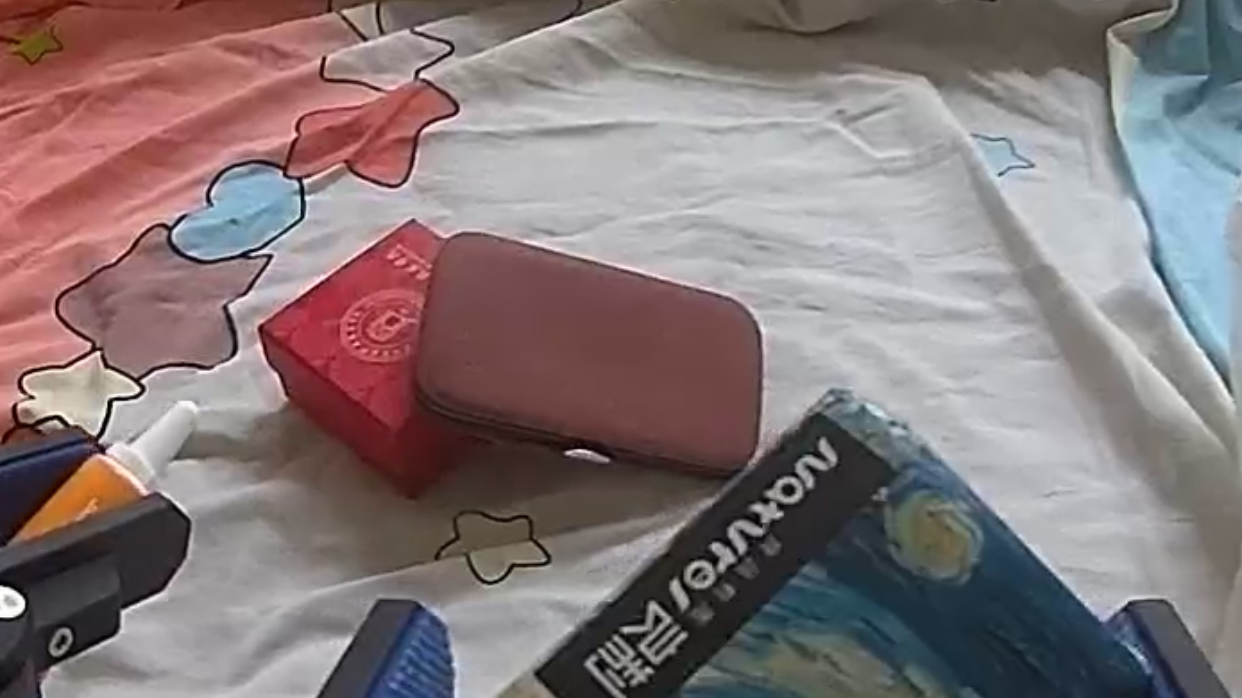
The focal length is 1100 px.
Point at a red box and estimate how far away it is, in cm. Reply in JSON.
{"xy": [337, 351], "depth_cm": 31.4}
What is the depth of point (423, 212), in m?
0.416
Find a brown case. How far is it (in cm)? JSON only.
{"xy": [535, 344], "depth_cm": 30.9}
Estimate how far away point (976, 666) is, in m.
0.095
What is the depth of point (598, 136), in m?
0.447
